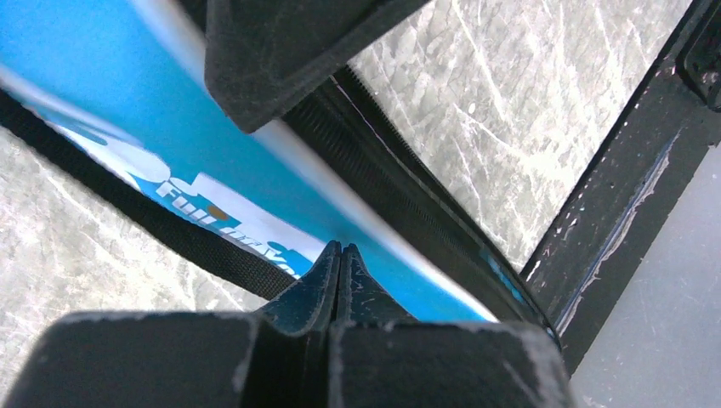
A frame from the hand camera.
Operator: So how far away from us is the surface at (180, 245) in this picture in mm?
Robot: That's 239 mm.
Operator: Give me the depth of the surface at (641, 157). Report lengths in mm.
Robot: Estimated at 360 mm.
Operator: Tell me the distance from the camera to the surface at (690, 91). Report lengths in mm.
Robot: About 366 mm from the camera.
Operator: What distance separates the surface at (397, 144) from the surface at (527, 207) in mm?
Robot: roughly 140 mm
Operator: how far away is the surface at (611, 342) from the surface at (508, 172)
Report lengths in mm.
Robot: That's roughly 234 mm.
